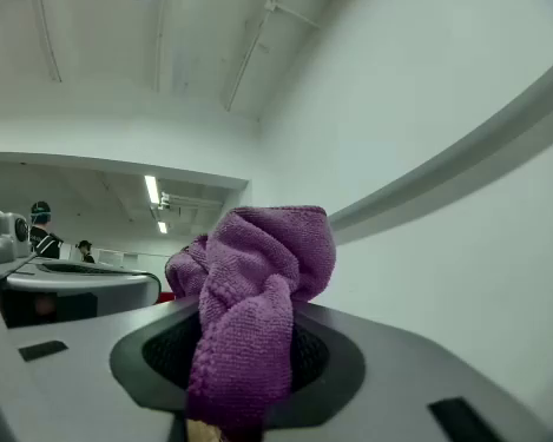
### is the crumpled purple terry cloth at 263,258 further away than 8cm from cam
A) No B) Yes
B)

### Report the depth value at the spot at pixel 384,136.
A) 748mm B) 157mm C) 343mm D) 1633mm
A)

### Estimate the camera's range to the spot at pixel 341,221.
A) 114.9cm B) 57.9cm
A)

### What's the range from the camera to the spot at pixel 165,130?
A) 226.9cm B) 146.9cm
B)

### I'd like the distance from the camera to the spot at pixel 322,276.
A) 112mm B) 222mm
A)

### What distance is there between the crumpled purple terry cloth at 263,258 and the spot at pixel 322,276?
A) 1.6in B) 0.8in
A)

